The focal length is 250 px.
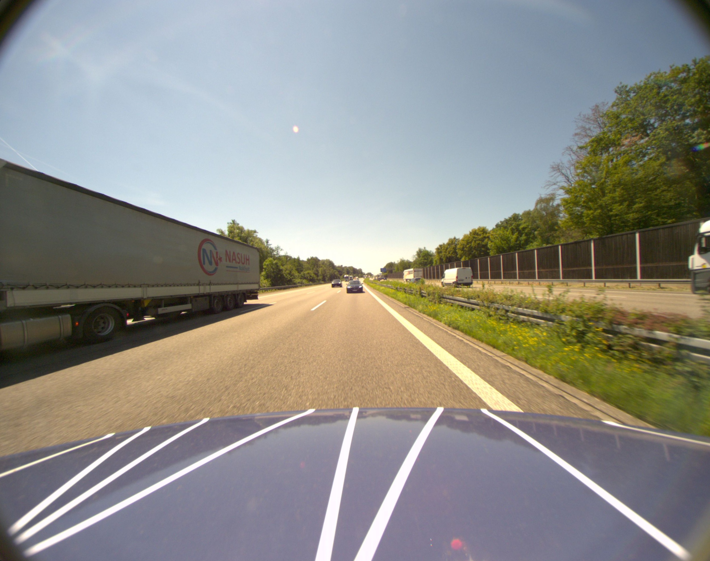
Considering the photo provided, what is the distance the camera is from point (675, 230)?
61.7ft

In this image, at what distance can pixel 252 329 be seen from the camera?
8.92m

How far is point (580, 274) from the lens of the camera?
27.2 m

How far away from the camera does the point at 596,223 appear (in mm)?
25067

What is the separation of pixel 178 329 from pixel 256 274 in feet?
28.8

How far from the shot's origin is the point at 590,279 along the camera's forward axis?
1020 inches

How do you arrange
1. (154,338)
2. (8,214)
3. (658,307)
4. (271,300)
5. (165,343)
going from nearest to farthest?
(8,214) → (165,343) → (154,338) → (658,307) → (271,300)

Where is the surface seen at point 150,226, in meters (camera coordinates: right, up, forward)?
(-7.11, 1.94, 8.59)

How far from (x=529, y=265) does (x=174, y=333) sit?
4068 cm

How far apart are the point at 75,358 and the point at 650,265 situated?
34.5 m

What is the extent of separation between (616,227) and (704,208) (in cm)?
1197

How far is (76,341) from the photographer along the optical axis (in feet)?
20.7

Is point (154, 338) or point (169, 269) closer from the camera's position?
point (154, 338)

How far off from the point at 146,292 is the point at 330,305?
9.51 m

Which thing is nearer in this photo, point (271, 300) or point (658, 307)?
point (658, 307)

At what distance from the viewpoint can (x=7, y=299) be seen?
5.05 meters

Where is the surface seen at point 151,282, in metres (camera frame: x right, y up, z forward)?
(-7.01, 0.02, 8.54)

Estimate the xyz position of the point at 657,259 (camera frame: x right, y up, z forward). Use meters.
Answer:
(24.31, 1.93, 20.11)

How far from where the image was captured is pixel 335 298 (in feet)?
69.6

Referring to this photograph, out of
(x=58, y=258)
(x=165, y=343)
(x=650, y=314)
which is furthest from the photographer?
(x=650, y=314)

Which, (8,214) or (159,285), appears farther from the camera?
(159,285)

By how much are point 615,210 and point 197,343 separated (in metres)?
33.5

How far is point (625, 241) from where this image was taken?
73.4 feet
